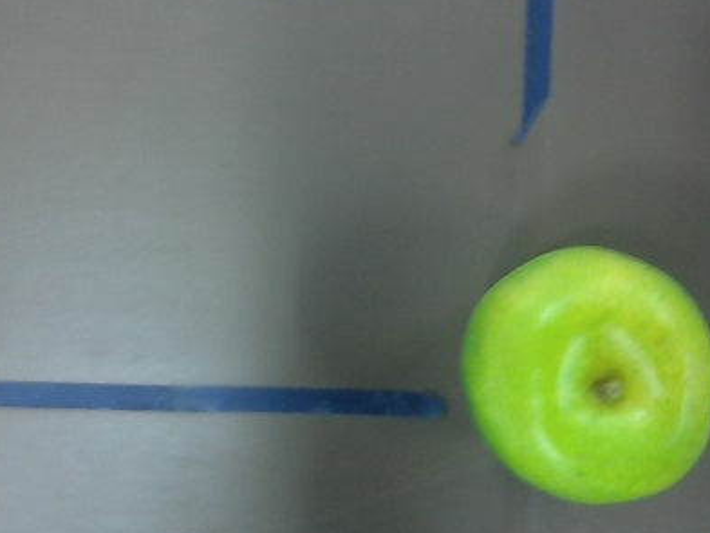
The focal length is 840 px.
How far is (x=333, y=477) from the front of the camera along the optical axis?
1.079ft

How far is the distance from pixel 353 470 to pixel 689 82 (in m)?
0.196

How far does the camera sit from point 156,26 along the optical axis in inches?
12.52

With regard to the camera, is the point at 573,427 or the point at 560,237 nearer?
the point at 573,427

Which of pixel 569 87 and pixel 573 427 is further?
pixel 569 87

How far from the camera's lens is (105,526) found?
334 mm

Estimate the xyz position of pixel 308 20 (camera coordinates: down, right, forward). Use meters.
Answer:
(-0.093, -0.018, 0.316)

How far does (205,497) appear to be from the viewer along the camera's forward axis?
0.332 m

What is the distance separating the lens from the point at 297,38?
317mm

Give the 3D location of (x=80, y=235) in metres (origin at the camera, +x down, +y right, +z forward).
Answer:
(-0.012, -0.105, 0.326)

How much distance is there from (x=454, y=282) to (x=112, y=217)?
0.437 ft

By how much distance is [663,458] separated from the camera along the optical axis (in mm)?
259

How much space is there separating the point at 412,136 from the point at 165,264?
0.107 m

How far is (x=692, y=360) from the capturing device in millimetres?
265

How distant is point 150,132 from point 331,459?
0.144 meters

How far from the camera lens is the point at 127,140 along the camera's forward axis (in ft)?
1.057

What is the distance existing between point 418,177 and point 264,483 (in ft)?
0.436

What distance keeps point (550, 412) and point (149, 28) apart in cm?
20.2

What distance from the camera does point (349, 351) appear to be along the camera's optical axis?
0.325m

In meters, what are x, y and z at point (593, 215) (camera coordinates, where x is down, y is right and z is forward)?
(-0.019, 0.091, 0.315)

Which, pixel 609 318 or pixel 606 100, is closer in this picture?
pixel 609 318
